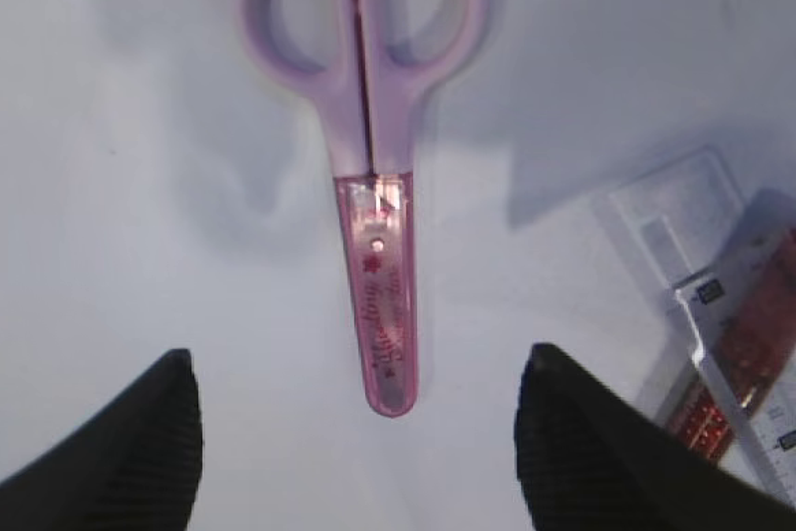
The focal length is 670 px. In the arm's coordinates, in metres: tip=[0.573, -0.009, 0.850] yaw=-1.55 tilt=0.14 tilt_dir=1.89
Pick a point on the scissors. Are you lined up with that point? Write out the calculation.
Scissors: at (368, 143)
Going straight down, the gripper lands at: (377, 242)
Gap right in the picture: about -0.003 m
Gap up in the picture: about 0.024 m
Picture right, in the arm's axes = (cos(yaw), sin(yaw)) = (cos(-1.55), sin(-1.55)) = (0.021, -1.000)
Picture up, in the arm's axes = (-sin(yaw), cos(yaw)) = (1.000, 0.021)
Move = gap right * picture right + gap up * picture up = -0.003 * (0.021, -1.000) + 0.024 * (1.000, 0.021) = (0.024, 0.004) m
New position = tip + move = (0.573, -0.009) + (0.024, 0.004) = (0.597, -0.005) m
Distance to move = sqrt(0.024^2 + 0.004^2) = 0.024 m
Lined up (within 0.02 m)? 0.024 >= 0.02, so no
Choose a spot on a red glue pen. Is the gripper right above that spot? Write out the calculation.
Red glue pen: at (706, 424)
Going straight down, the gripper lands at: (377, 242)
Gap right in the picture: about 0.083 m
Gap up in the picture: about -0.042 m
Picture right, in the arm's axes = (cos(yaw), sin(yaw)) = (cos(-1.55), sin(-1.55)) = (0.021, -1.000)
Picture up, in the arm's axes = (-sin(yaw), cos(yaw)) = (1.000, 0.021)
Move = gap right * picture right + gap up * picture up = 0.083 * (0.021, -1.000) + (-0.042) * (1.000, 0.021) = (-0.040, -0.084) m
New position = tip + move = (0.573, -0.009) + (-0.040, -0.084) = (0.533, -0.093) m
Distance to move = sqrt((-0.040)^2 + (-0.084)^2) = 0.093 m
Lined up (within 0.02 m)? 0.093 >= 0.02, so no
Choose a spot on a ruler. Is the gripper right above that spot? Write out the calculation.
Ruler: at (714, 299)
Going straight down, the gripper lands at: (377, 242)
Gap right in the picture: about 0.075 m
Gap up in the picture: about -0.004 m
Picture right, in the arm's axes = (cos(yaw), sin(yaw)) = (cos(-1.55), sin(-1.55)) = (0.021, -1.000)
Picture up, in the arm's axes = (-sin(yaw), cos(yaw)) = (1.000, 0.021)
Move = gap right * picture right + gap up * picture up = 0.075 * (0.021, -1.000) + (-0.004) * (1.000, 0.021) = (-0.002, -0.075) m
New position = tip + move = (0.573, -0.009) + (-0.002, -0.075) = (0.571, -0.084) m
Distance to move = sqrt((-0.002)^2 + (-0.075)^2) = 0.075 m
Lined up (within 0.02 m)? 0.075 >= 0.02, so no
